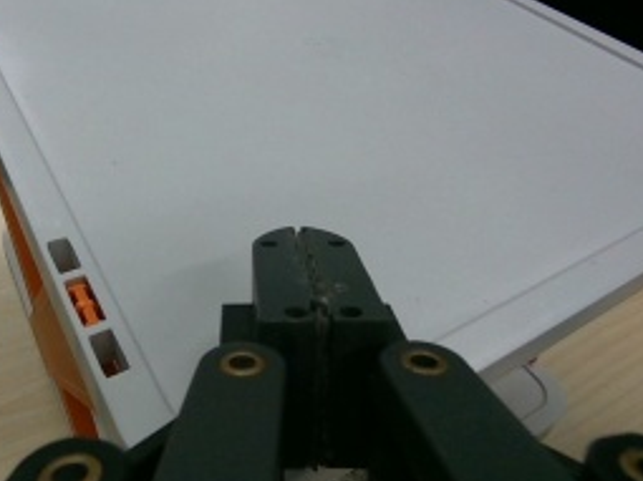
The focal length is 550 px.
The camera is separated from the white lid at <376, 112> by 7 in.
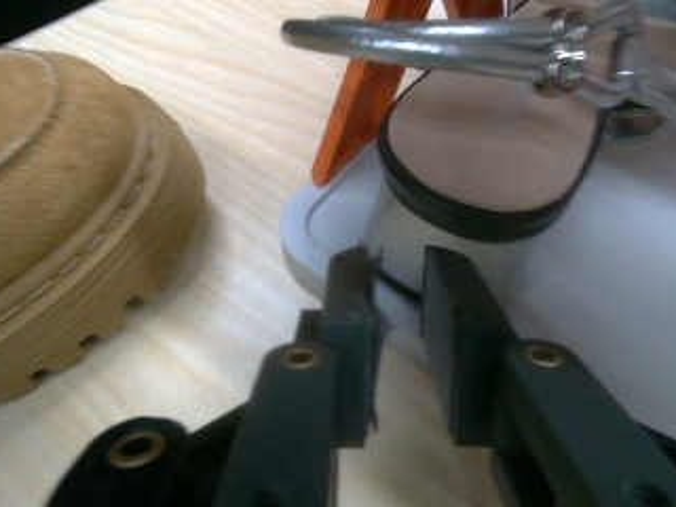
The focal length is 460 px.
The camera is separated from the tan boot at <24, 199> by 4 in.
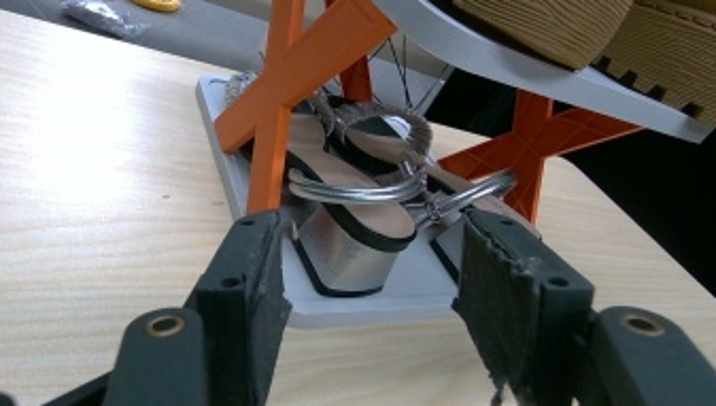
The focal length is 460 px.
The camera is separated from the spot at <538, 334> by 3 in.
